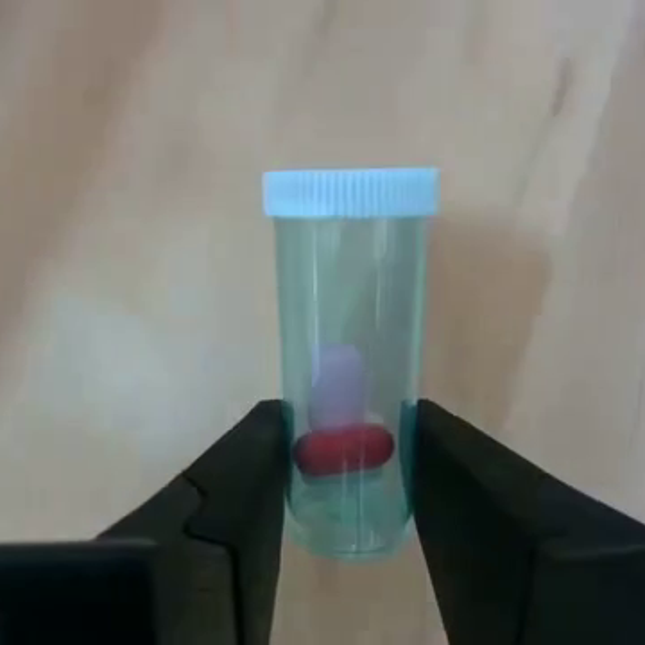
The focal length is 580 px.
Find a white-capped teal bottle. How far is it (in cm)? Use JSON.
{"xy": [348, 214], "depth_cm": 8.4}
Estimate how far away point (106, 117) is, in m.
0.172
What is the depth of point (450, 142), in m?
0.169
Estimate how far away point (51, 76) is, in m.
0.175
